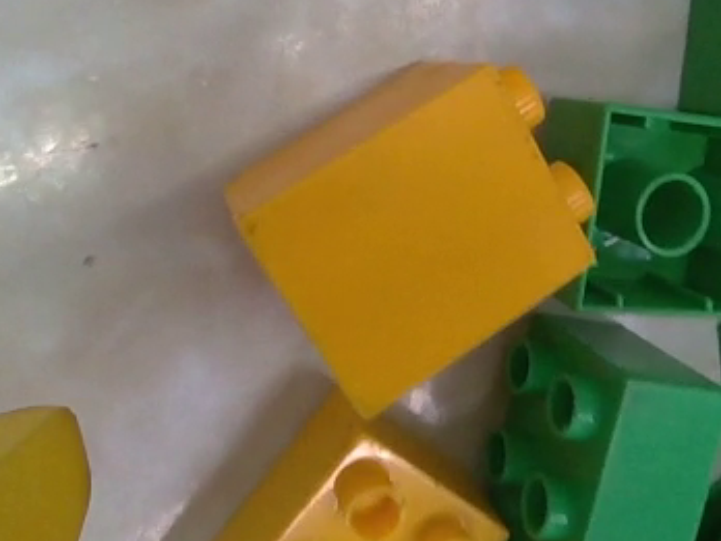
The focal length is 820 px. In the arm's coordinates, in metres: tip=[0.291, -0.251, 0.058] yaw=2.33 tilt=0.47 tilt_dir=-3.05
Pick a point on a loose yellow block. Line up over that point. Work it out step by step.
Loose yellow block: pixel (405, 229)
Spot straight below the gripper: (385, 410)
Error right in the picture ≈ 0.002 m
Error up in the picture ≈ 0.024 m
Picture right, in the arm's axes = (cos(yaw), sin(yaw)) = (cos(2.33), sin(2.33)) = (-0.688, 0.725)
Picture up, in the arm's axes = (-sin(yaw), cos(yaw)) = (-0.725, -0.688)
Move = error right × picture right + error up × picture up = 0.002 × (-0.688, 0.725) + 0.024 × (-0.725, -0.688) = (-0.019, -0.015) m
Goal = tip + move = (0.291, -0.251) + (-0.019, -0.015) = (0.272, -0.266) m
Length of the move = √((-0.019)² + (-0.015)²) = 0.024 m
Lined up before moving (within 0.02 m)? 0.024 ≥ 0.02, so no
